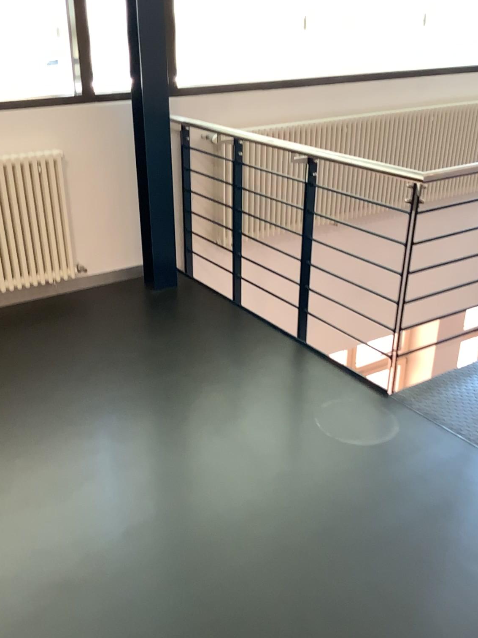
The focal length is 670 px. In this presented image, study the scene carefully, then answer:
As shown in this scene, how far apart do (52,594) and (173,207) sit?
2879 millimetres

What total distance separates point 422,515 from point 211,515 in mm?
727

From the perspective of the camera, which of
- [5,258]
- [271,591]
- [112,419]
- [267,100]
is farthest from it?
[267,100]

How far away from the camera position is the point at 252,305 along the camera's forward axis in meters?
3.99

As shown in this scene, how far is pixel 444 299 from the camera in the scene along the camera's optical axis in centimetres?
328

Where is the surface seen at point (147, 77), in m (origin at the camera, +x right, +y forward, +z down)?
(-0.52, 3.81, -1.36)

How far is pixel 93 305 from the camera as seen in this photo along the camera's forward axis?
12.8 feet

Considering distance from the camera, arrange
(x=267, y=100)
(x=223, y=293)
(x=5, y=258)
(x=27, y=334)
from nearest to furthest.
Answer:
(x=27, y=334)
(x=5, y=258)
(x=223, y=293)
(x=267, y=100)

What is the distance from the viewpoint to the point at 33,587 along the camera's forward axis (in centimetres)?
198

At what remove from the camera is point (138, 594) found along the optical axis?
6.43 ft

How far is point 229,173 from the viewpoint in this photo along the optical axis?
3807mm

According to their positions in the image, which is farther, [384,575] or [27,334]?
[27,334]

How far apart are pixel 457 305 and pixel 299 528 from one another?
154 cm

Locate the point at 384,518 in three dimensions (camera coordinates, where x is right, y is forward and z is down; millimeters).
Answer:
(497, 2282, 678)

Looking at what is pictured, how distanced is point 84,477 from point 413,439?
1.31m

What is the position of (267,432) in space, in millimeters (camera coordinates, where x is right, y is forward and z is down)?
(118, 2742, 466)

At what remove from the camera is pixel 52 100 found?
369 cm

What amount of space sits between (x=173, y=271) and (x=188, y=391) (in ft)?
4.96

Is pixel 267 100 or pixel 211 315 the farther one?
pixel 267 100

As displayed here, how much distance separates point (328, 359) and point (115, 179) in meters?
1.75

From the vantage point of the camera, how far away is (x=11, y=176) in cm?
365

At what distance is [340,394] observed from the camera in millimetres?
3051
